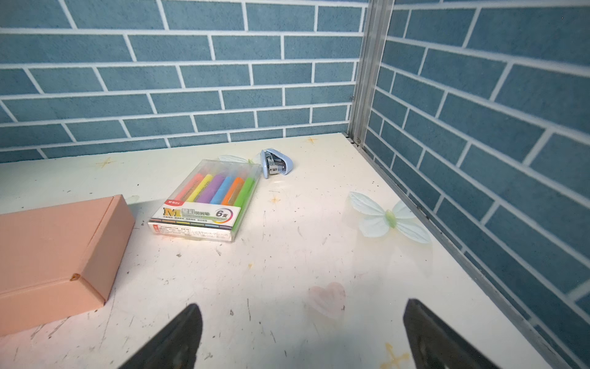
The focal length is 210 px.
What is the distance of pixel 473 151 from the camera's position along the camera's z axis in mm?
267

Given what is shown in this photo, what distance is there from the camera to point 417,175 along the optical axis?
369 millimetres

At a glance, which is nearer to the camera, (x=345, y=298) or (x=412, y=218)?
(x=345, y=298)

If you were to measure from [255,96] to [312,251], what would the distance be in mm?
337

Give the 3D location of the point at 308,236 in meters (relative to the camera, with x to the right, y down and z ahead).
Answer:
(0.011, 0.051, 0.258)

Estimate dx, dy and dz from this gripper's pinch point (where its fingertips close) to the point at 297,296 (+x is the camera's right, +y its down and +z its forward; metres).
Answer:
(-0.001, 0.044, 0.109)

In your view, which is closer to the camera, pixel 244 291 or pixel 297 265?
pixel 244 291

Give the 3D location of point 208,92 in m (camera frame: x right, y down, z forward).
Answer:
(-0.182, -0.186, 0.411)

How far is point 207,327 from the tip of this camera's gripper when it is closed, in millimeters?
131

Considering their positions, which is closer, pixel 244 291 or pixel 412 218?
pixel 244 291

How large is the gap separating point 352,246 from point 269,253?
9.9 cm

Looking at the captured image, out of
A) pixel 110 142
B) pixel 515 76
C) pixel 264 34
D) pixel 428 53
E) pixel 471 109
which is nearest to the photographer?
pixel 515 76

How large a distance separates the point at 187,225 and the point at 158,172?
170mm

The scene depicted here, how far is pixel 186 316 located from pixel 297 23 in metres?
0.455

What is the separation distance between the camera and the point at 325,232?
0.264 m

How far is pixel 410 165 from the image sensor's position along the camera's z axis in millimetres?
383

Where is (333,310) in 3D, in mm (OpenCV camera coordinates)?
(31, 103, 195)

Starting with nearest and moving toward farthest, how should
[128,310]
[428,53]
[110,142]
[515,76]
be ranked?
[128,310] < [515,76] < [428,53] < [110,142]

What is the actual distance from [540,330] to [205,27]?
23.48 inches

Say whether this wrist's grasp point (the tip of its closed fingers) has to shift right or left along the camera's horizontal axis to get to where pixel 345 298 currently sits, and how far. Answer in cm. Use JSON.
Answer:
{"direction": "right", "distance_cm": 4.5}

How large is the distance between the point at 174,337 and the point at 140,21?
0.448 metres

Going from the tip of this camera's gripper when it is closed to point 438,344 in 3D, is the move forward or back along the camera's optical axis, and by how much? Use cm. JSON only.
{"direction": "back", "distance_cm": 2.4}

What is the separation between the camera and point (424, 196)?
0.359m

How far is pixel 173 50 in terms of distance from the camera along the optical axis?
1.183 feet

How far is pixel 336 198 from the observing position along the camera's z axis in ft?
1.035

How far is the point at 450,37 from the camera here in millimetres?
279

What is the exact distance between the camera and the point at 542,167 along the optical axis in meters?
0.204
